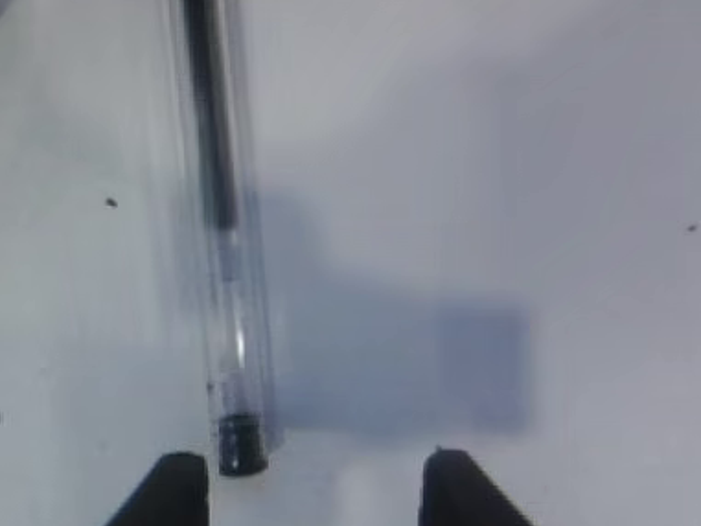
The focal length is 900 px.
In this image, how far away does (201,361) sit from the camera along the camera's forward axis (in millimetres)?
149

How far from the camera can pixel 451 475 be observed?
11.0 centimetres

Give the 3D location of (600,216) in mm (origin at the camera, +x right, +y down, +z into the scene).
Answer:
(40, -8, 149)

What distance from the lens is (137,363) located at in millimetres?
149

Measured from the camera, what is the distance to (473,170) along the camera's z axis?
148 millimetres

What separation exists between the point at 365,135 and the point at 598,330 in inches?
1.96

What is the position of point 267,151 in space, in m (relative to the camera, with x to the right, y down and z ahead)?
(-0.013, -0.018, 0.147)

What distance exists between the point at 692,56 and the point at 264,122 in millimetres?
68

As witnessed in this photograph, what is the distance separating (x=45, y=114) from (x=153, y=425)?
0.054 meters

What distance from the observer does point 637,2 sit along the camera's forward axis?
0.479 feet

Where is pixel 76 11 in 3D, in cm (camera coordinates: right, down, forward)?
(-4.4, -4.0, 14.4)

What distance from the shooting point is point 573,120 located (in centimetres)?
14.8

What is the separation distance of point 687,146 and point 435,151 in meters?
0.040

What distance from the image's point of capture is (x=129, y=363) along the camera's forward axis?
0.149 metres

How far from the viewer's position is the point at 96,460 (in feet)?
0.494

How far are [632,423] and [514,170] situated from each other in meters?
0.046

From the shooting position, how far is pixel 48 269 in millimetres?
147

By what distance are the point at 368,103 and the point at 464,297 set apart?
35mm
